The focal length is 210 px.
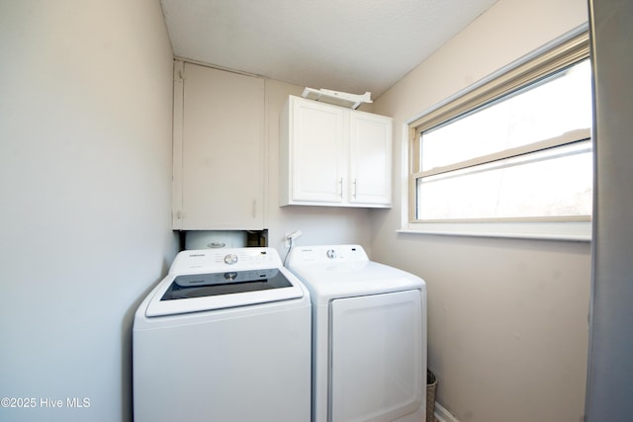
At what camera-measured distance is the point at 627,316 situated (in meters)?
0.36

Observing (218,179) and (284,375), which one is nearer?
(284,375)

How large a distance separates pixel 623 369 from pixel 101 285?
4.09ft

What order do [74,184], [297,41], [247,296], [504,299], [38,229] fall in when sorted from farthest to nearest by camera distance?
[297,41] > [504,299] > [247,296] > [74,184] > [38,229]

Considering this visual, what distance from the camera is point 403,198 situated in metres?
1.90

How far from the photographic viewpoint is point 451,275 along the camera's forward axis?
1470 millimetres

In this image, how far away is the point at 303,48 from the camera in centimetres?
162

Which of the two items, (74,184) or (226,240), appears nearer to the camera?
(74,184)

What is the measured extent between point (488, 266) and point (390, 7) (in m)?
1.66

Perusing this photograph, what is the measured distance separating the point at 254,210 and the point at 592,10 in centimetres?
188

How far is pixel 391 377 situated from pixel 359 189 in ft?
4.35

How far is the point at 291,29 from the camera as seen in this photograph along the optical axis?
1451mm

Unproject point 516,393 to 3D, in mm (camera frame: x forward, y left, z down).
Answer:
(1126, -1061, 969)

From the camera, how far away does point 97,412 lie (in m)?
0.66

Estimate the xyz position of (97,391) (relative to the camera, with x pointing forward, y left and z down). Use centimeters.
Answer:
(67, 69, 57)

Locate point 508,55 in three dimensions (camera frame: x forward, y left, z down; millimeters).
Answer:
(1186, -1073, -866)

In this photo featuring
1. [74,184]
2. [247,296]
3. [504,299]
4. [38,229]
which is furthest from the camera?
[504,299]

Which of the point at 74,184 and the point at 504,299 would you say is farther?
the point at 504,299

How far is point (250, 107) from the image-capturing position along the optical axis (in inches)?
75.3

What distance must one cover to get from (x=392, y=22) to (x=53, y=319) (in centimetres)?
205

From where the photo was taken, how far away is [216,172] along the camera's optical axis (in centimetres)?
180

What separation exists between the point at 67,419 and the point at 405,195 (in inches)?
82.0

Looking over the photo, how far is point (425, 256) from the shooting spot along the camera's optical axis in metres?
1.66
